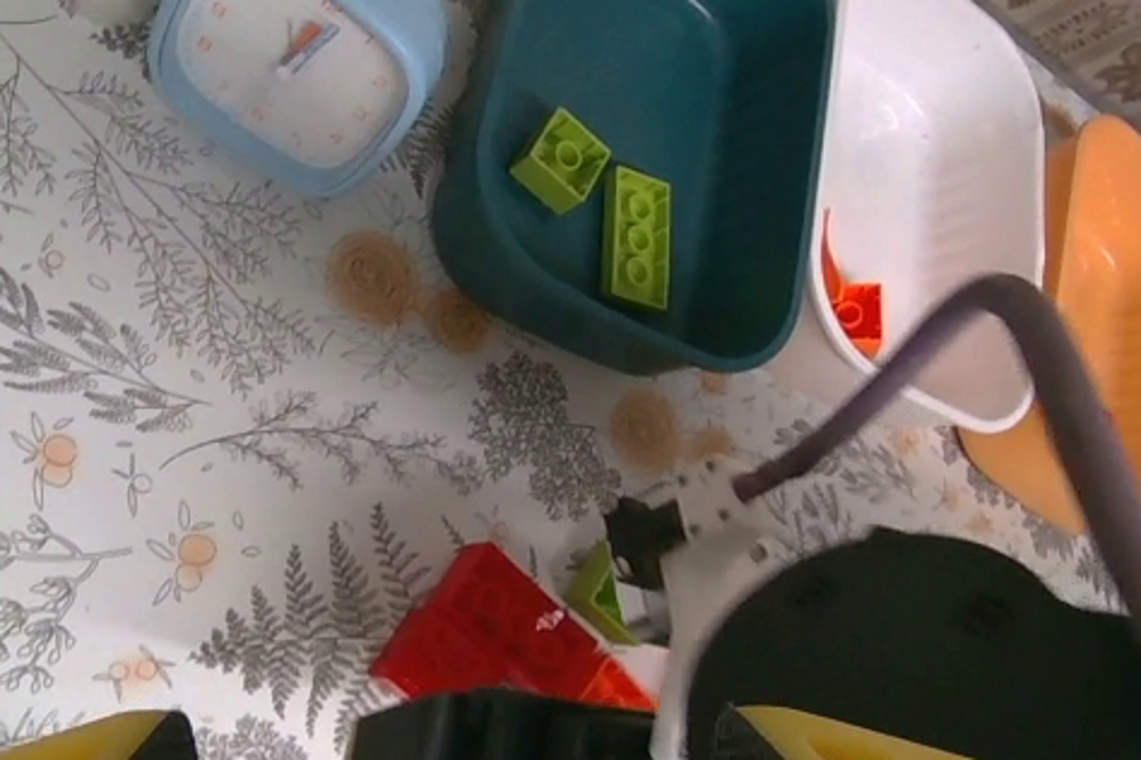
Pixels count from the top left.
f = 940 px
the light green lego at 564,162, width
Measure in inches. The light green lego at 564,162 is roughly 1.3 inches across.
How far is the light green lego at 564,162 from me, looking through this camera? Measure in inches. The distance between the lens and the light green lego at 564,162 is 16.5 inches.
